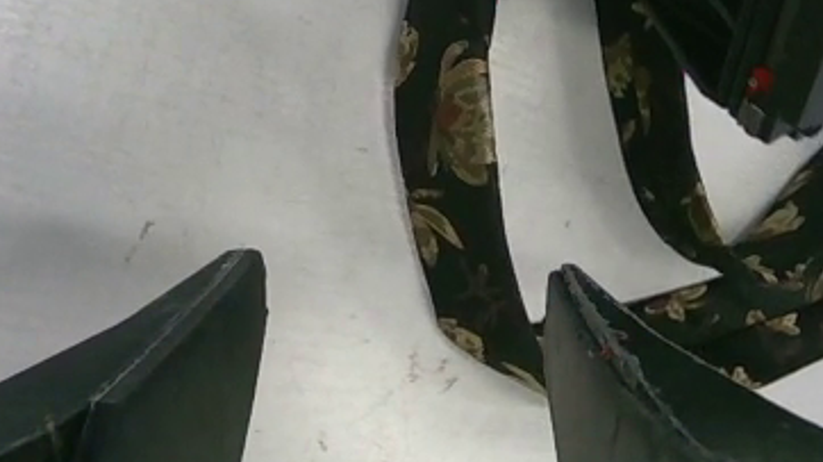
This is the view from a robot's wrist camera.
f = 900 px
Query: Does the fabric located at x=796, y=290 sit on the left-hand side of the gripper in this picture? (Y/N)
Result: N
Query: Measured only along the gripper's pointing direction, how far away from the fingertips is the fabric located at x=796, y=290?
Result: 5.0 inches
